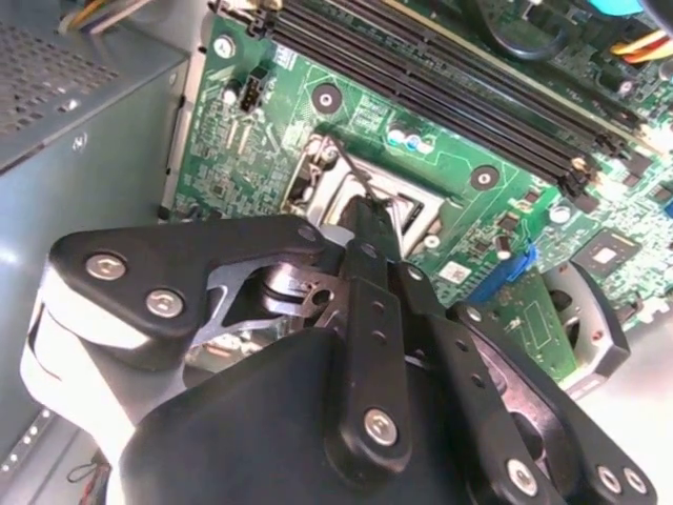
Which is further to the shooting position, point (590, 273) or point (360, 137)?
point (590, 273)

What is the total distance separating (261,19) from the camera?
13.9 centimetres

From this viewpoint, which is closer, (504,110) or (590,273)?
(504,110)

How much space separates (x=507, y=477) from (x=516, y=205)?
0.145 metres

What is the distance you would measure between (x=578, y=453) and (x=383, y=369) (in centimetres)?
4.5

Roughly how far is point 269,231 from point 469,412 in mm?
61

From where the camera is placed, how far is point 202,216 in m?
0.211

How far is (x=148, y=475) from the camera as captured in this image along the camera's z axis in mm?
51

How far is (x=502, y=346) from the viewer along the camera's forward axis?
11.0cm

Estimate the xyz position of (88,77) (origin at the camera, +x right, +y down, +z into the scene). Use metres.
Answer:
(-0.079, -0.055, 0.132)

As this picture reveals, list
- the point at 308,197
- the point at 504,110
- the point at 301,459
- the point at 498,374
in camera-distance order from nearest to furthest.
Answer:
the point at 301,459 < the point at 498,374 < the point at 504,110 < the point at 308,197

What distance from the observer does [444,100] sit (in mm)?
156

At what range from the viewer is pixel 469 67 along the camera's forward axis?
0.148 metres

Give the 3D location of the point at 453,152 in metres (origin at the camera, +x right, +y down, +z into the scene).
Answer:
(0.050, -0.042, 0.175)

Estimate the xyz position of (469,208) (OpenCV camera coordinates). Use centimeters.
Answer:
(6.2, -1.9, 19.1)

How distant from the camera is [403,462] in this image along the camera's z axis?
0.060 metres

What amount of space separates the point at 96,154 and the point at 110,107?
0.015 metres

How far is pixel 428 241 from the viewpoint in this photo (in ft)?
0.656

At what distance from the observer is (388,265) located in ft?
0.422

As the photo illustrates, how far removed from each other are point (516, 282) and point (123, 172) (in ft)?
0.573

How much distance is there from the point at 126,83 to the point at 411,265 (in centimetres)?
11.2

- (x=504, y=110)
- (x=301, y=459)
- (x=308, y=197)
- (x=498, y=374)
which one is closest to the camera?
(x=301, y=459)

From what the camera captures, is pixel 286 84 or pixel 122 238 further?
pixel 286 84
